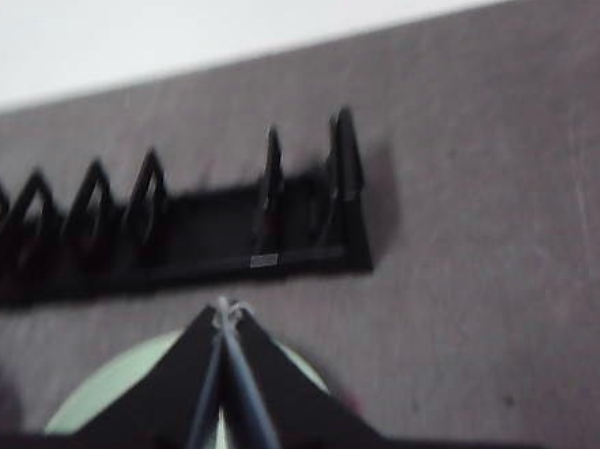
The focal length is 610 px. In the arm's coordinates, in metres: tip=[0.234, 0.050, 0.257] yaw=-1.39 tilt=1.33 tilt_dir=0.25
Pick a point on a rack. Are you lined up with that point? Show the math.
Rack: at (139, 230)
Spot straight below the gripper: below the image
Gap right in the image ~ -0.137 m
Gap up in the image ~ 0.330 m
Image right, in the arm's axes = (cos(yaw), sin(yaw)) = (cos(-1.39), sin(-1.39)) = (0.180, -0.984)
Image up, in the arm's axes = (-sin(yaw), cos(yaw)) = (0.984, 0.180)
Move = gap right * image right + gap up * image up = -0.137 * (0.180, -0.984) + 0.330 * (0.984, 0.180) = (0.300, 0.194) m
Goal = tip + move = (0.234, 0.050) + (0.300, 0.194) = (0.534, 0.244) m
Length of the move = sqrt(0.300**2 + 0.194**2) = 0.357 m
Lined up (within 0.02 m)? 0.357 >= 0.02, so no
